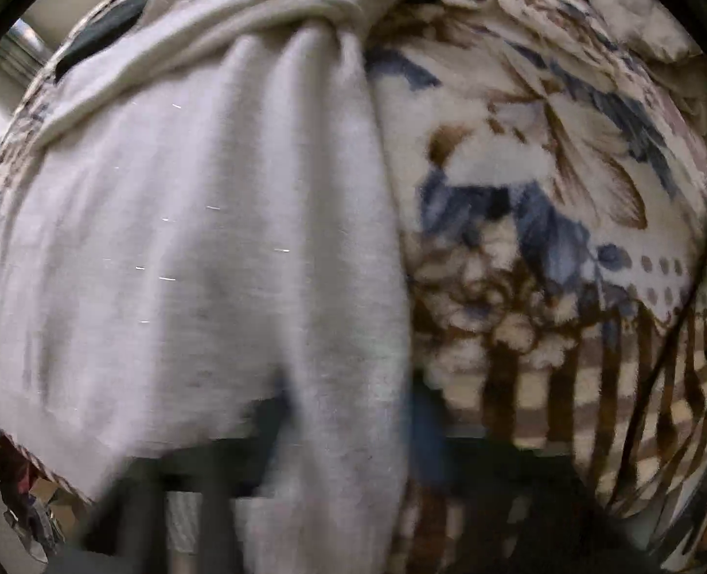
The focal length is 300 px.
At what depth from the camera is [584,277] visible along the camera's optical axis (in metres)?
0.108

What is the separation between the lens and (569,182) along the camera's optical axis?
0.117m

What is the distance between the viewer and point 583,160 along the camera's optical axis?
113 mm

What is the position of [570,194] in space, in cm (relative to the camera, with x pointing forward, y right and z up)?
(11.6, 10.9, 4.7)

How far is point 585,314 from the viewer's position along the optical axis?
0.351ft

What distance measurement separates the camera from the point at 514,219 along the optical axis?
0.399 ft

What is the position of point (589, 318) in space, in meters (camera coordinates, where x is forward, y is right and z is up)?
(0.106, 0.110, -0.013)

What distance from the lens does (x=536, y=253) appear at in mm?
116

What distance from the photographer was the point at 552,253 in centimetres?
11.2

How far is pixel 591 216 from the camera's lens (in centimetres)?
11.2

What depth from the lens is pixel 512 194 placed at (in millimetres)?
123

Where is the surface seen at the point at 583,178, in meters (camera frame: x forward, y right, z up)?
(0.115, 0.121, 0.058)
